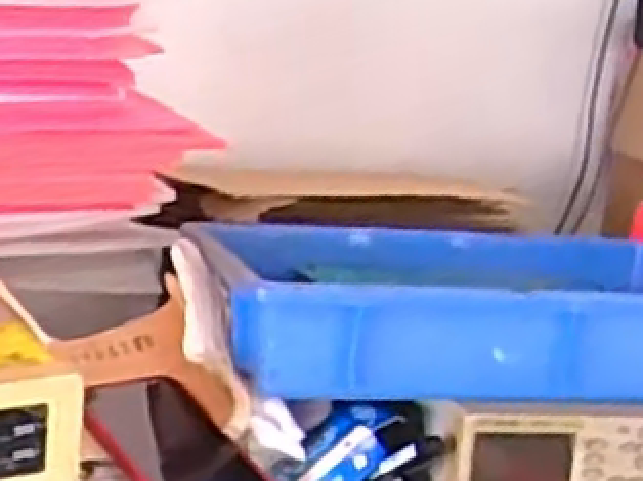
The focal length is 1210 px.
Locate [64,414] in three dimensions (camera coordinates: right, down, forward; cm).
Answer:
(-14.2, 9.6, 66.2)

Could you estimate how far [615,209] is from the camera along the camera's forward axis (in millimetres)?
1585

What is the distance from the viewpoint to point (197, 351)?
76.6 centimetres

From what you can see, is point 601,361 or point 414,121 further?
point 414,121

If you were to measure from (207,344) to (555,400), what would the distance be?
237 mm

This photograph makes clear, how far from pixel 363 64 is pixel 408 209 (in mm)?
506

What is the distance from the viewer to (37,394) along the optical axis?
0.651 m

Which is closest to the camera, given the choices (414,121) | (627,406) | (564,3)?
(627,406)

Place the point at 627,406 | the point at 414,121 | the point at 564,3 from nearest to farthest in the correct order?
the point at 627,406
the point at 564,3
the point at 414,121

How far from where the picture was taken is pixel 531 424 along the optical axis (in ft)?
2.527

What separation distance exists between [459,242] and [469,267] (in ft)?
0.072

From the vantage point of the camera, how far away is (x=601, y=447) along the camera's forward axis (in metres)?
0.782

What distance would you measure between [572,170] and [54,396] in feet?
3.534

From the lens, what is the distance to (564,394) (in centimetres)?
81.4

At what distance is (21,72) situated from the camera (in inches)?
35.79

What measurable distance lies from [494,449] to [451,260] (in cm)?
25.8

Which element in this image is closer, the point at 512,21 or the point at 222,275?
the point at 222,275

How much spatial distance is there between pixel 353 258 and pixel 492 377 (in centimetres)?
23.6

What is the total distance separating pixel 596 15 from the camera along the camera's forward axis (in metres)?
1.514

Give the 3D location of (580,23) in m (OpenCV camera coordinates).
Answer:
(0.323, -0.270, 1.526)

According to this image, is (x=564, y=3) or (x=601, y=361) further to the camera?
(x=564, y=3)

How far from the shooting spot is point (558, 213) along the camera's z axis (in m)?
1.633

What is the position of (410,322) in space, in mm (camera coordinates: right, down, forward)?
(55, 50, 742)
